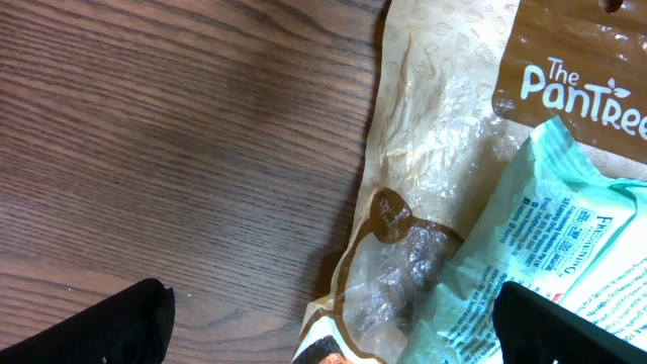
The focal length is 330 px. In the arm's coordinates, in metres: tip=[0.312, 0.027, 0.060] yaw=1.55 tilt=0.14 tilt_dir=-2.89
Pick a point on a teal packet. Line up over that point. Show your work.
Teal packet: pixel (562, 213)
Where the gripper would land: (328, 206)
Offset right in the picture ≈ 0.066 m
Offset up in the picture ≈ 0.026 m (measured in the arm's xy plane; from this camera angle, the point appears below the landing spot)
Picture right, in the arm's axes = (cos(yaw), sin(yaw)) = (cos(1.55), sin(1.55)) = (0.021, 1.000)
Picture up, in the arm's axes = (-sin(yaw), cos(yaw)) = (-1.000, 0.021)
Move = offset right * picture right + offset up * picture up = 0.066 * (0.021, 1.000) + 0.026 * (-1.000, 0.021) = (-0.025, 0.067) m
Goal = tip + move = (0.312, 0.027) + (-0.025, 0.067) = (0.287, 0.094) m
Length of the move = sqrt((-0.025)^2 + 0.067^2) = 0.072 m
Lined up already (within 0.02 m)? 0.072 >= 0.02, so no
